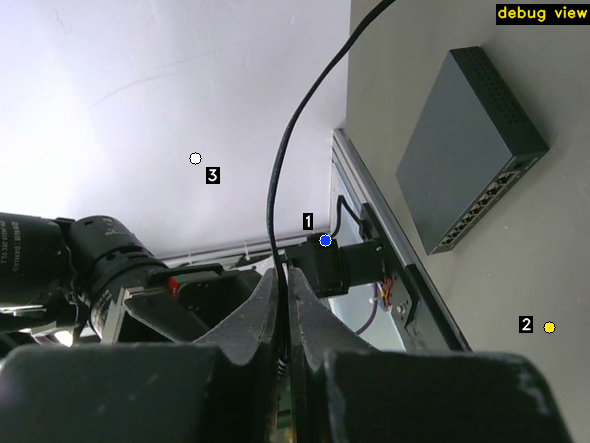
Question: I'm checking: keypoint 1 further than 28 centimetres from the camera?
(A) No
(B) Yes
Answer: (B) Yes

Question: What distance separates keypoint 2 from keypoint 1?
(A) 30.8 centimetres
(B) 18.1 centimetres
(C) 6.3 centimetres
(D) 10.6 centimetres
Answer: (A) 30.8 centimetres

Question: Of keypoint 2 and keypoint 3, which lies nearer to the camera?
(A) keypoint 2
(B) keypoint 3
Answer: (A) keypoint 2

